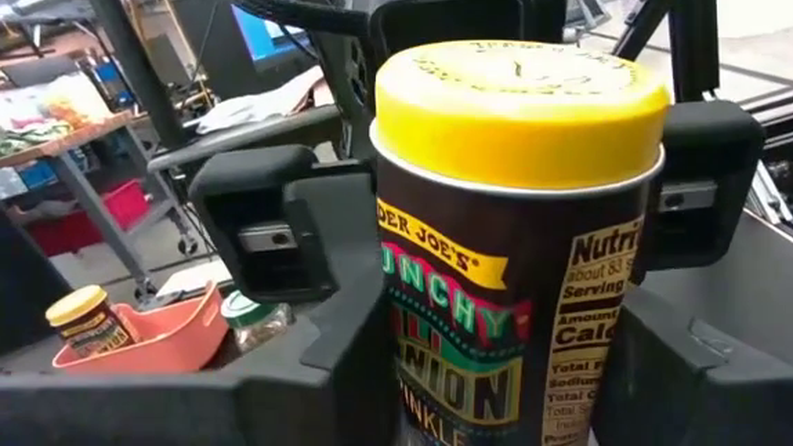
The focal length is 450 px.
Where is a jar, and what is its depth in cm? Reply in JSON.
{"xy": [97, 330], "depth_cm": 45.0}
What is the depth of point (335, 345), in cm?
6.4
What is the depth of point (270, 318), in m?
0.35
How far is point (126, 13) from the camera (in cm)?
80.9
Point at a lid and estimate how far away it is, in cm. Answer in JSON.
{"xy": [527, 115], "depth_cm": 5.9}
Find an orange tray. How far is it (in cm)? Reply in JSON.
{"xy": [183, 329], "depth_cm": 44.8}
